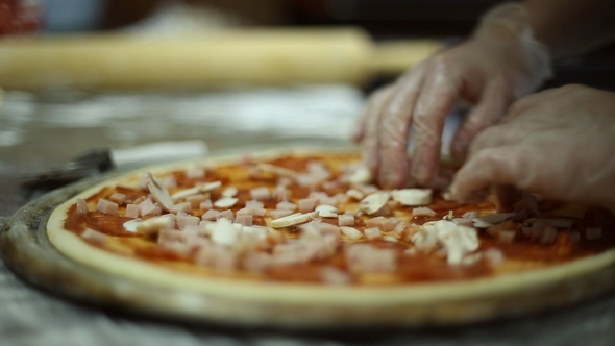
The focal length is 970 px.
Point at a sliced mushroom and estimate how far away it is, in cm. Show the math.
Location: (158, 192)
Edges: (146, 173), (170, 208)
Size in the image = sqrt((170 - 146)**2 + (208 - 173)**2) = 42 px
Real size ~ 2.6 cm
Distance from the camera = focal length * real size / size in the image = 970 * 2.6 / 42 = 60.0 cm
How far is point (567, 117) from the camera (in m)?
0.54
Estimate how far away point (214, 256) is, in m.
0.48
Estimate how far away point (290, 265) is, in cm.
48.0
